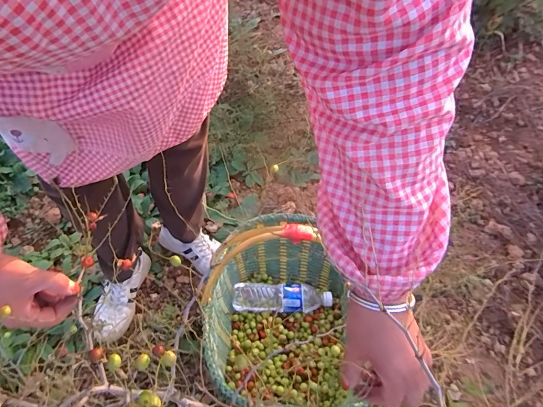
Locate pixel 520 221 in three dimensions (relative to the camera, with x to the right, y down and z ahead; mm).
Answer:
(674, 49, 1059)

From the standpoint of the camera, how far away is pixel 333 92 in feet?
0.862

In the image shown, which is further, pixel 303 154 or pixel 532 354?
pixel 303 154

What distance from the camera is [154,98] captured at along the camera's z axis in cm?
45.3

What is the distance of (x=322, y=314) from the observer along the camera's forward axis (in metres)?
0.835

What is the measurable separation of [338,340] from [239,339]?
0.715 ft

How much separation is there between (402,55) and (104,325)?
31.32 inches

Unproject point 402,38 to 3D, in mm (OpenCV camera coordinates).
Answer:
(80, -104, 231)

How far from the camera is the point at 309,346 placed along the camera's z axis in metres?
0.781

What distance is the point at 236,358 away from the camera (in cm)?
76.0

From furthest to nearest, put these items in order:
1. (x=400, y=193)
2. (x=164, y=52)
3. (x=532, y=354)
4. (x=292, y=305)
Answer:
1. (x=532, y=354)
2. (x=292, y=305)
3. (x=164, y=52)
4. (x=400, y=193)

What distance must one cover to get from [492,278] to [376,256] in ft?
2.662

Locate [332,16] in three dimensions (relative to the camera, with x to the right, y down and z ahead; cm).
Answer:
(3.8, -12.1, 23.1)

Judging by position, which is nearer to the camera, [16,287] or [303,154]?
[16,287]

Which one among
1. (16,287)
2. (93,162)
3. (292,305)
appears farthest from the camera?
(292,305)

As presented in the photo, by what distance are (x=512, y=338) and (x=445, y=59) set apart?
2.924 feet

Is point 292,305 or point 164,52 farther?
point 292,305

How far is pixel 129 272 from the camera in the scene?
2.804ft

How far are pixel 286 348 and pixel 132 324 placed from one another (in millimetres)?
382

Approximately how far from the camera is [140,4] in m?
0.198

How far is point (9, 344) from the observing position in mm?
732

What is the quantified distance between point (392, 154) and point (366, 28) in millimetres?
97

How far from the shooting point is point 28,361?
73.9 centimetres
